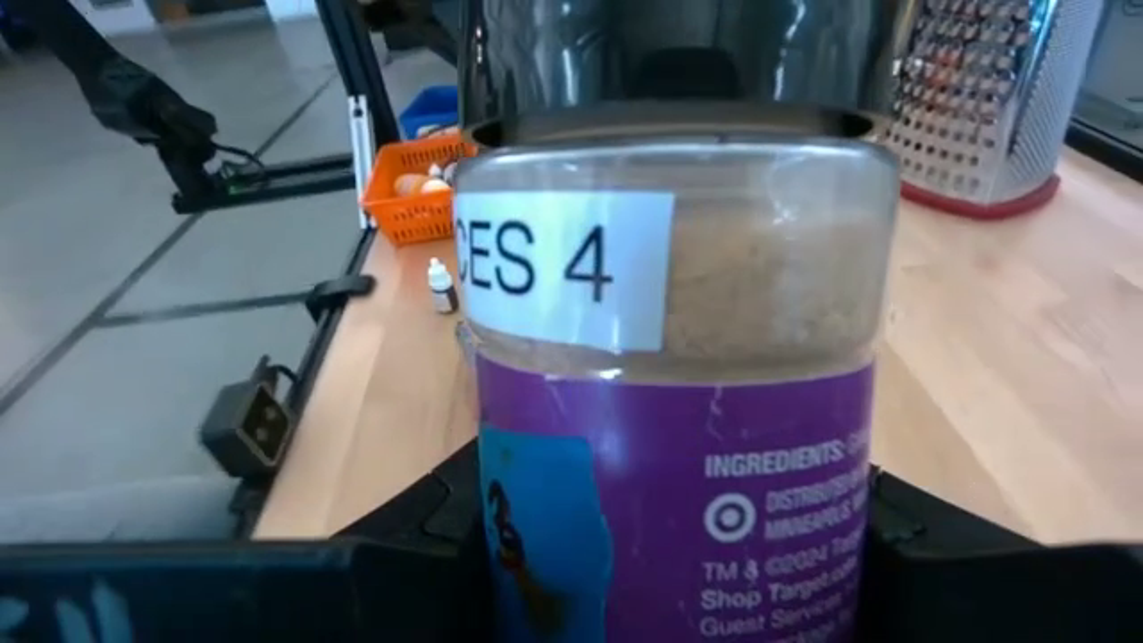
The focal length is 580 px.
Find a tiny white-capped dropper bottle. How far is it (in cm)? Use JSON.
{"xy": [447, 302], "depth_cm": 48.5}
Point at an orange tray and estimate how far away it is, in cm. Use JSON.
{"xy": [415, 217], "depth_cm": 56.6}
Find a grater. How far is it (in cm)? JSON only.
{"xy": [990, 74], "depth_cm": 45.4}
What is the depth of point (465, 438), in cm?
38.0
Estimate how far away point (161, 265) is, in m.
2.432
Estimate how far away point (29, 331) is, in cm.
214.1
